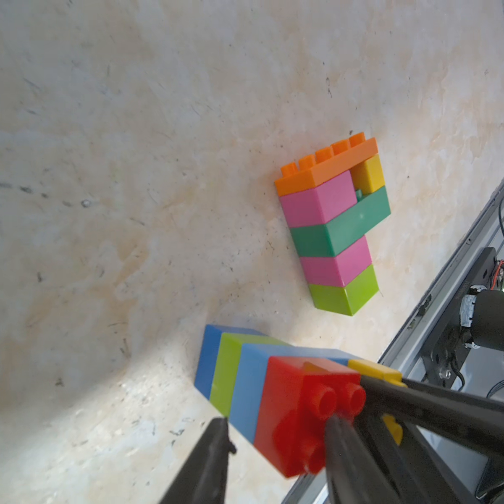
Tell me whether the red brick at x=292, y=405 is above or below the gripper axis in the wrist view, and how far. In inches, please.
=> Up by 0.5 inches.
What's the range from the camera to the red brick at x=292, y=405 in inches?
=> 3.4 inches.
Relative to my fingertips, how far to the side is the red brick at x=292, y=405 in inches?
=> Right by 0.3 inches.
